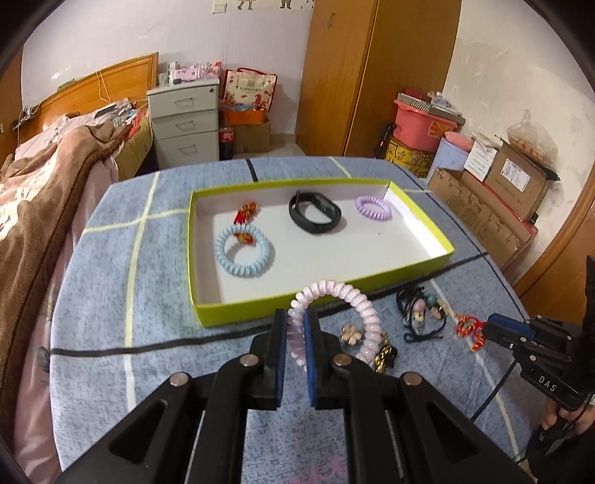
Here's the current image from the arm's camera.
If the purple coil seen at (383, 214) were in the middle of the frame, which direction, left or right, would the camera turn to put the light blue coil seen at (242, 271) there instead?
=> left
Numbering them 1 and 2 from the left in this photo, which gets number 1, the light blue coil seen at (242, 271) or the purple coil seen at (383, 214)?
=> the light blue coil
